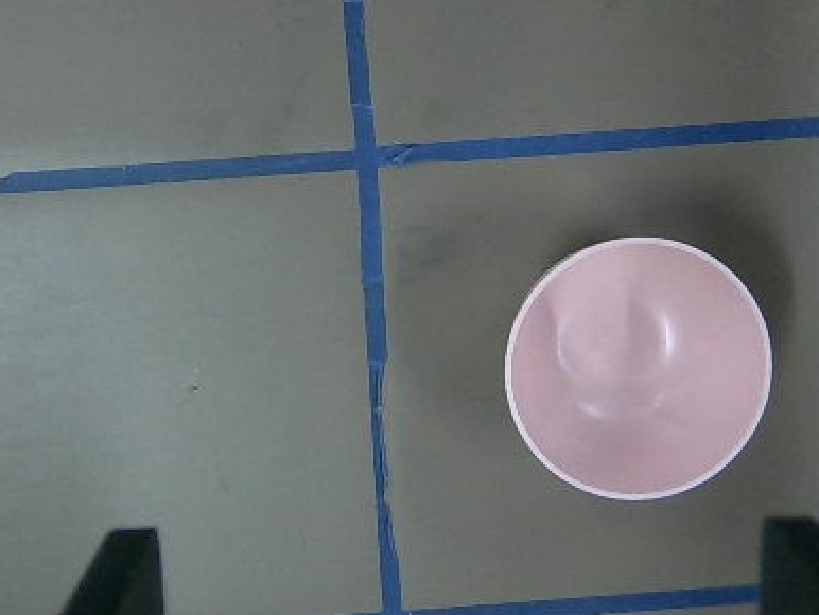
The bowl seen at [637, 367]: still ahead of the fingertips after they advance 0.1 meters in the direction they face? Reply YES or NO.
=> YES
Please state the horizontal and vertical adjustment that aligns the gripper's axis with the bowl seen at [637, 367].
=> right: 0.110 meters / down: 0.061 meters
